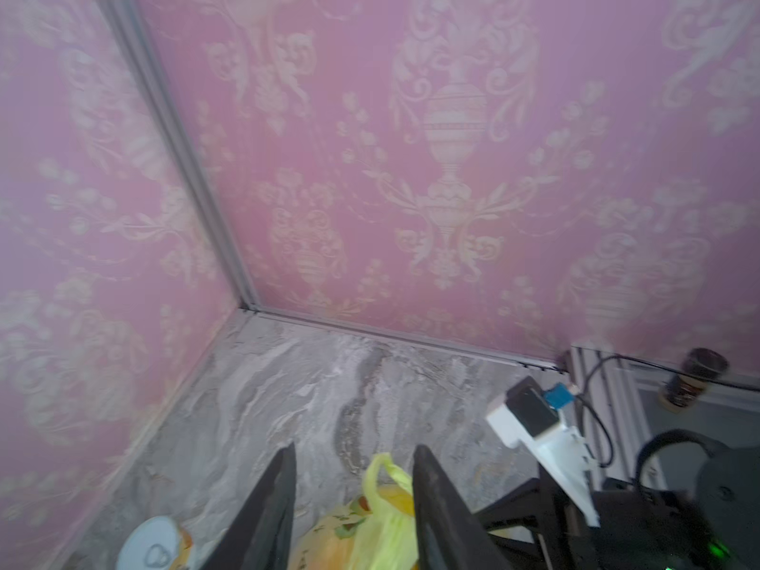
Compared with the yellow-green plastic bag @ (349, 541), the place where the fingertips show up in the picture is higher.
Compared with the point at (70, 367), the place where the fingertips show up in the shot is lower.
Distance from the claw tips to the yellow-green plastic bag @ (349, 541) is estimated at 30.8 cm.
